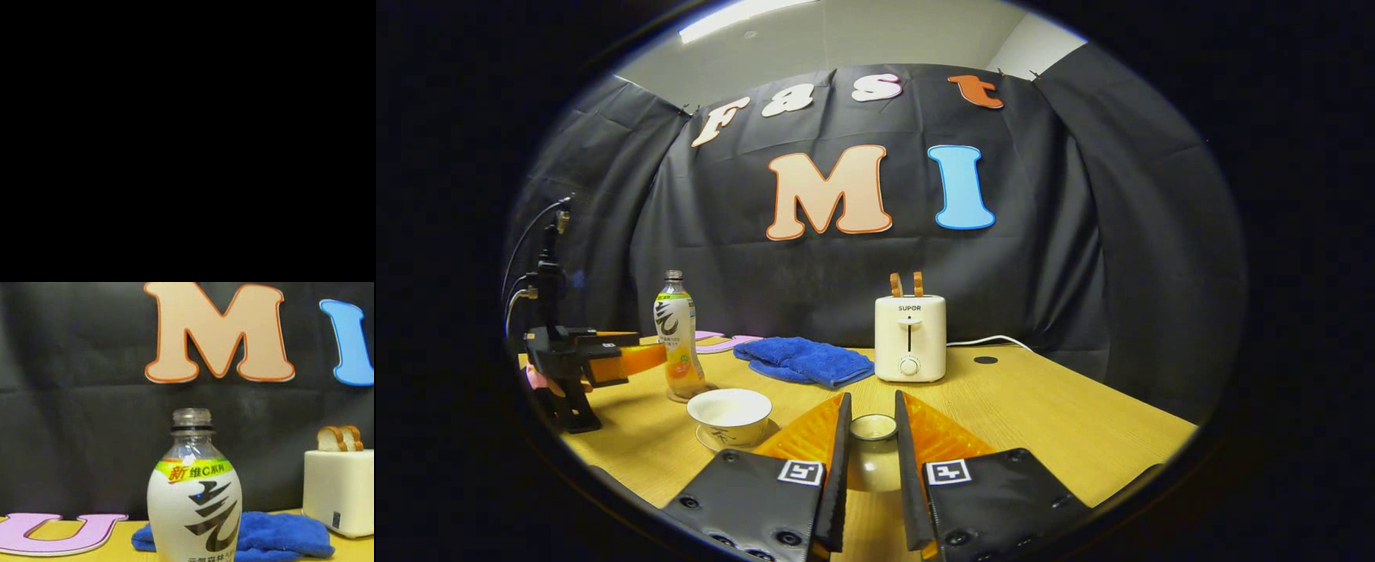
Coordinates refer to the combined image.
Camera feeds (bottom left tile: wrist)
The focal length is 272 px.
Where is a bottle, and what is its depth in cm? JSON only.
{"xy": [194, 528], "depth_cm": 15.0}
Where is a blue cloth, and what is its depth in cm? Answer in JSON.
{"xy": [273, 537], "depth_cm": 40.1}
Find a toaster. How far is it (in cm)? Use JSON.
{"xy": [351, 490], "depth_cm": 42.3}
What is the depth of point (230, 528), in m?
0.160
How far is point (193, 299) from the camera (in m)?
0.595
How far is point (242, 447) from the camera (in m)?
0.680
